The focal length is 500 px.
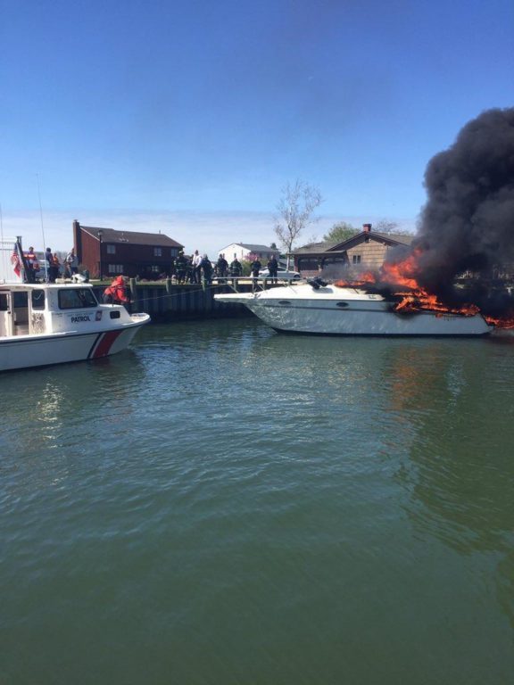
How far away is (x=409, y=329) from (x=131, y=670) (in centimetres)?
2007

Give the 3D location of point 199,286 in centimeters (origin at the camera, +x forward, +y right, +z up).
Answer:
(3056, -350, 339)

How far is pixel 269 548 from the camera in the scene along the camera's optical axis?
580 centimetres

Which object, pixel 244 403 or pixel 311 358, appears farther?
pixel 311 358

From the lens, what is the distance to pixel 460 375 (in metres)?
15.0

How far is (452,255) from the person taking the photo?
21531 millimetres

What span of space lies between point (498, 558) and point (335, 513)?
1.95m

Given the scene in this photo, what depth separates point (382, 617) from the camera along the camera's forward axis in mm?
4738

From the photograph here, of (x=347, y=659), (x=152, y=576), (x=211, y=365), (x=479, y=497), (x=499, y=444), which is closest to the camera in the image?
(x=347, y=659)

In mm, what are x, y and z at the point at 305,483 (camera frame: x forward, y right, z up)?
(7406, 717, -2086)

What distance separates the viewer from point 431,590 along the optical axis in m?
5.12

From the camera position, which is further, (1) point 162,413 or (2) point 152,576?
(1) point 162,413

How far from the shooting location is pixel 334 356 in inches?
706

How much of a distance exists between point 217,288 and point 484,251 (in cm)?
1558

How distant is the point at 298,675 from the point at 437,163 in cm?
2409

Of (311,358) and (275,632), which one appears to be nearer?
(275,632)

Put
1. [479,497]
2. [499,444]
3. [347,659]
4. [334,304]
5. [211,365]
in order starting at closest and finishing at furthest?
[347,659] → [479,497] → [499,444] → [211,365] → [334,304]

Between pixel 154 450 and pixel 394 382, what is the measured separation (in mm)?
7823

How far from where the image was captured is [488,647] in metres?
4.43

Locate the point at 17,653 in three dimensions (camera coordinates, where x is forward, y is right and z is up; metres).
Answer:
(4.37, -2.09, -2.71)

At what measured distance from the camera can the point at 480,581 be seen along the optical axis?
5.30 meters

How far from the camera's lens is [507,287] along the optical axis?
81.1 feet

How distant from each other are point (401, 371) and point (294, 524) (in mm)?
10107
